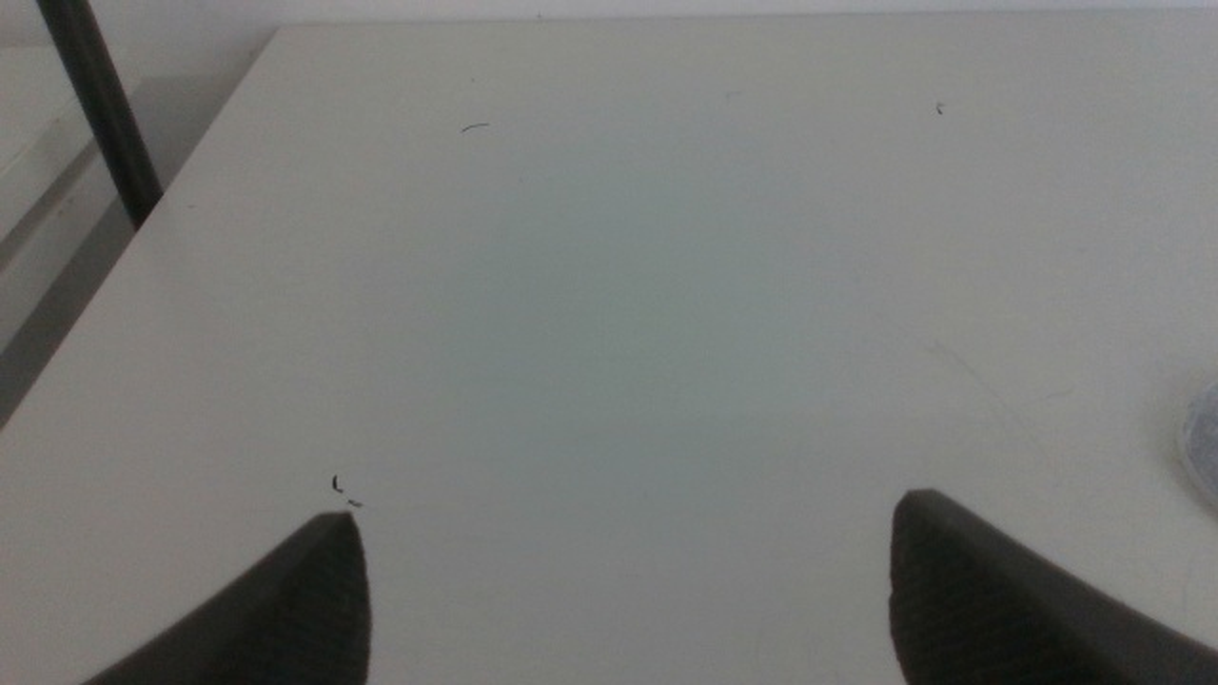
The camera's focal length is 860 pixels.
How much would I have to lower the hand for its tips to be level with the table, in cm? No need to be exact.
I'd estimate 11 centimetres.
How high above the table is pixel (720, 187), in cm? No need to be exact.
It's 0 centimetres up.
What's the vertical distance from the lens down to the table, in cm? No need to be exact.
The camera is at 21 centimetres.
